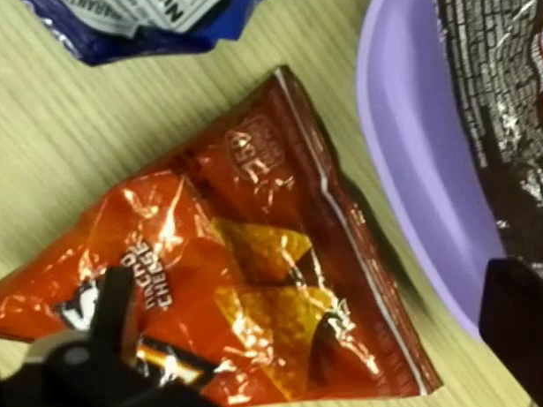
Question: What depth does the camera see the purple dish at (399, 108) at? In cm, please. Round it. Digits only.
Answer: 24

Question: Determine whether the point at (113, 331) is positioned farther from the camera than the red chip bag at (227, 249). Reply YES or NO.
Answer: NO

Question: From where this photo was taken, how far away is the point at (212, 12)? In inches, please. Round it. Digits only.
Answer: 7

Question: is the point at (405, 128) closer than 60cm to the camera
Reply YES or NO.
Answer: YES

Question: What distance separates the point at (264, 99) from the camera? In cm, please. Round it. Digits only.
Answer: 22

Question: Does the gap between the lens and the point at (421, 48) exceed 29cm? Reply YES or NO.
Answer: NO

